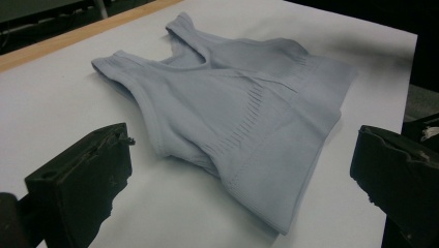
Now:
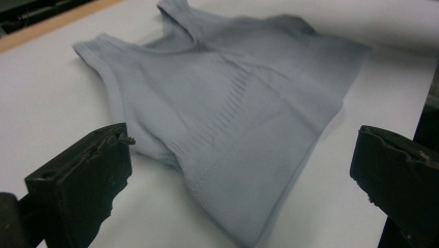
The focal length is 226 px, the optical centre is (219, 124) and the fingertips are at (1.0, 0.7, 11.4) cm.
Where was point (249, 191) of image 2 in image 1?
[276, 186]
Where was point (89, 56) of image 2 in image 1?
[110, 71]
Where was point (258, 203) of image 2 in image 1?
[284, 195]
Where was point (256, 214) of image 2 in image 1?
[284, 204]
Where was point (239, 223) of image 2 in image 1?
[272, 212]
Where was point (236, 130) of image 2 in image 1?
[258, 135]
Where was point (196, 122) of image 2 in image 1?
[222, 128]
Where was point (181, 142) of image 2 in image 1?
[214, 145]
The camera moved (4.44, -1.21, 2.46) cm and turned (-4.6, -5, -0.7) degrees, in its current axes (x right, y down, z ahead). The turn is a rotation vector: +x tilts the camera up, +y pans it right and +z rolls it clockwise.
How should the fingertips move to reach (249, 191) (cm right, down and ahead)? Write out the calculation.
Same point in image 1: (276, 186)
Lens distortion: small
With the camera's turn undone = (276, 186) rotated by (4.6, 5, 0.7) degrees = (296, 169)
Disparity in x = 296 - 249 = 47 px
Pixels from centre = 296 - 219 = 77 px
Depth = (focal length × move right - pixels from centre × move ahead) / disparity = (226 × 4.44 - 77 × 2.46) / 47 = (1003.44 - 189.42) / 47 = 814.02 / 47 = 17.3 cm
Right of the camera = (x - centre x) × depth / focal length = (249 - 219) × 17.3 / 226 = 2.3 cm
Down from the camera = (y - centre y) × depth / focal length = (191 - 124) × 17.3 / 226 = 5.1 cm
Offset = (right, down, depth) - fingertips = (2.3, 5.1, 17.3) - (1.0, 0.7, 11.4) = (1.3, 4.4, 5.9) cm
Between the fingers? no
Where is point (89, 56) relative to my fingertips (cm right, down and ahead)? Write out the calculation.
Same point in image 1: (110, 71)
Lens distortion: small
With the camera's turn undone = (110, 71) rotated by (4.6, 5, 0.7) degrees = (132, 53)
Disparity in x = 132 - 89 = 43 px
Pixels from centre = 132 - 219 = -87 px
Depth = (focal length × move right - pixels from centre × move ahead) / disparity = (226 × 4.44 - (-87) × 2.46) / 43 = (1003.44 - (-214.02)) / 43 = 1217.46 / 43 = 28.3 cm
Right of the camera ≈ -16.5 cm
Down from the camera ≈ -8.7 cm
Offset = (right, down, depth) - fingertips = (-16.5, -8.7, 28.3) - (1.0, 0.7, 11.4) = (-17.5, -9.4, 16.9) cm
Between the fingers? no
